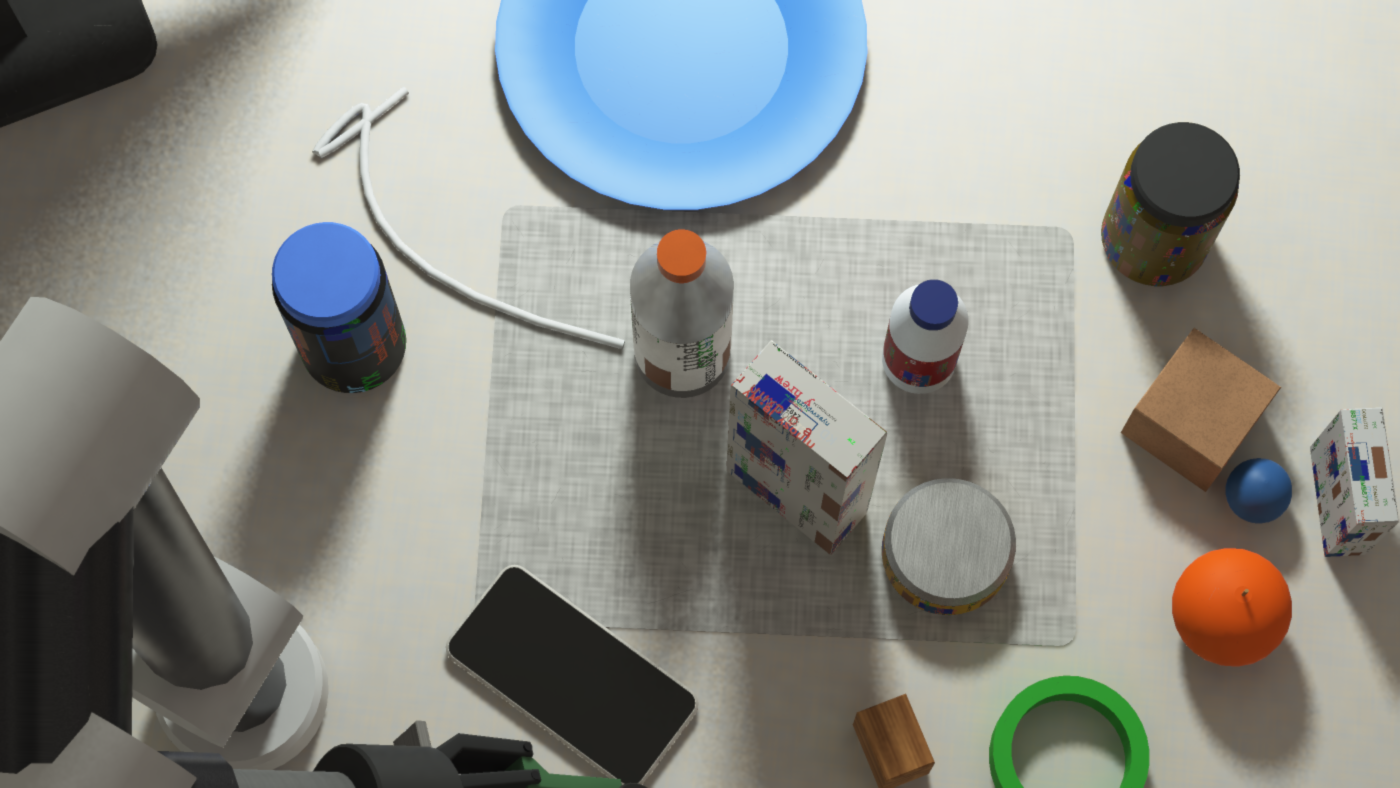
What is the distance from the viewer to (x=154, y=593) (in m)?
1.168

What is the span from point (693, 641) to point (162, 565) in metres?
0.527

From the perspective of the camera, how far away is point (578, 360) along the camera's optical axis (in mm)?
1658

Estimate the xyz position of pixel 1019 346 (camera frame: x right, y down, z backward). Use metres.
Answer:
(0.216, -0.032, -1.662)

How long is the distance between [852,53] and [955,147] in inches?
3.82

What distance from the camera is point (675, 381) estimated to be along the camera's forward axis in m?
1.618

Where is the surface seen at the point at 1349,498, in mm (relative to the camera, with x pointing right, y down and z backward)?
(410, 66, -1553)

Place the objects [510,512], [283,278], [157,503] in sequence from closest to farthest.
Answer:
1. [157,503]
2. [283,278]
3. [510,512]

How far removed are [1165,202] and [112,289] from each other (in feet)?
2.316

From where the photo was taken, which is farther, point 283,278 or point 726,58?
point 726,58

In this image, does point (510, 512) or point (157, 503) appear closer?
point (157, 503)

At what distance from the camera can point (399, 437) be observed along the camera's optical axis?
164.2 cm

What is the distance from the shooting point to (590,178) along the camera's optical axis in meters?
1.682

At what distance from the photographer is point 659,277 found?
4.941 ft

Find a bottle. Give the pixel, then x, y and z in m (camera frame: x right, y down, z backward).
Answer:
(682, 315), at (-0.011, -0.048, -1.518)

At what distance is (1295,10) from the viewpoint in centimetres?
174.3

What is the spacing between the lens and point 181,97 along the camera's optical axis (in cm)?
171.9

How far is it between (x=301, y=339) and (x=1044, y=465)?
495 millimetres
